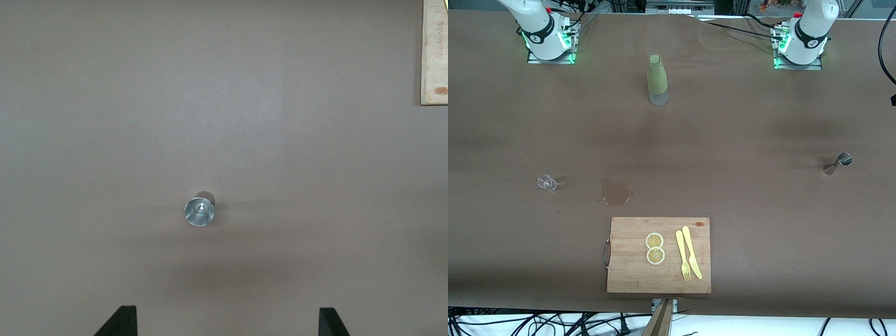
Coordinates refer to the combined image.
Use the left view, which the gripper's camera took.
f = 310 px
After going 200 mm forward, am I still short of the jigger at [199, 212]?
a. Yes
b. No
a.
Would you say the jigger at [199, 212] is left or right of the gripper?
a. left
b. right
a.
